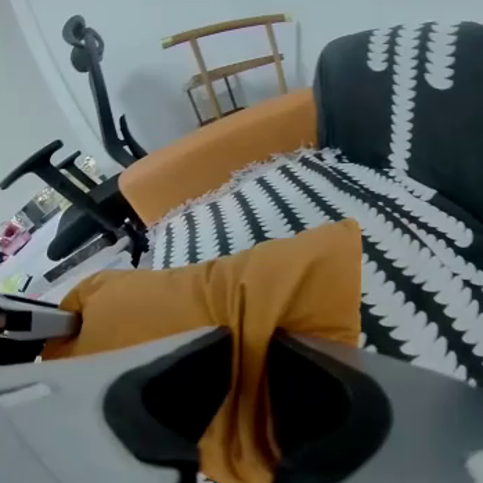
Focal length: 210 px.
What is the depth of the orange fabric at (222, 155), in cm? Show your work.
Actual size ~ 13.3 cm
Edges: (208, 124), (231, 173)
Apparent size = sqrt((231 - 208)**2 + (173 - 124)**2) = 54 px
Distance = focal length * actual size / apparent size = 210 * 13.3 / 54 = 51.7 cm
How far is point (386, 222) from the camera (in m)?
0.28
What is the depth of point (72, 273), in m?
1.33
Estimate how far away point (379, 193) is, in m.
0.35
